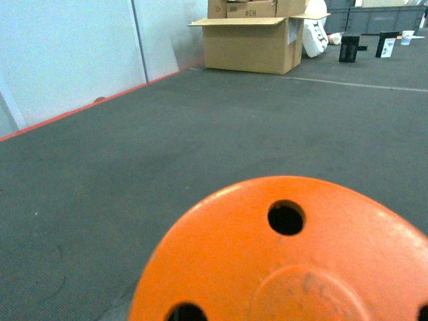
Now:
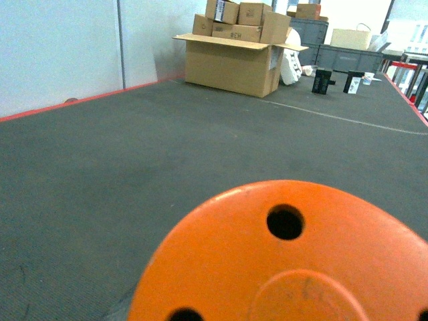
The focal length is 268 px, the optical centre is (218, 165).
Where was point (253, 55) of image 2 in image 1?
[270, 31]
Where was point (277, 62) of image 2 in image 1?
[297, 35]
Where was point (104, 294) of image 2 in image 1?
[125, 267]
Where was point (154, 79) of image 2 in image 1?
[176, 69]
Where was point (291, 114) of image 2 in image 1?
[314, 88]
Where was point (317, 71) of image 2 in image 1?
[343, 38]
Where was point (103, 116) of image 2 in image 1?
[128, 111]
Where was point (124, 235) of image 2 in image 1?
[143, 216]
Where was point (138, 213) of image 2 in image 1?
[156, 196]
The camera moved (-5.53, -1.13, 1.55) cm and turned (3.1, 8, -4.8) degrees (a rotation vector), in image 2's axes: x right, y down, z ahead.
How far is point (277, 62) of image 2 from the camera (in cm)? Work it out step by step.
In image 1: (297, 35)
Lens distortion: small
Without the rotation = (297, 35) rotated by (-3.1, -8, 4.8) degrees = (266, 61)
Disparity in x = 266 - 277 = -11 px
Pixels from centre = 266 - 218 = 48 px
Depth = (focal length * move right - pixels from centre * move ahead) / disparity = (268 * (-5.53) - 48 * 1.55) / (-11) = (-1482.04 - 74.4) / (-11) = -1556.44 / (-11) = 141.5 cm
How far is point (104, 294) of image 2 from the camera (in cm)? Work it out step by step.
In image 1: (125, 267)
Lens distortion: small
Without the rotation = (125, 267) rotated by (-3.1, -8, 4.8) degrees = (68, 281)
Disparity in x = 68 - 104 = -36 px
Pixels from centre = 68 - 218 = -150 px
Depth = (focal length * move right - pixels from centre * move ahead) / disparity = (268 * (-5.53) - (-150) * 1.55) / (-36) = (-1482.04 - (-232.5)) / (-36) = -1249.54 / (-36) = 34.7 cm
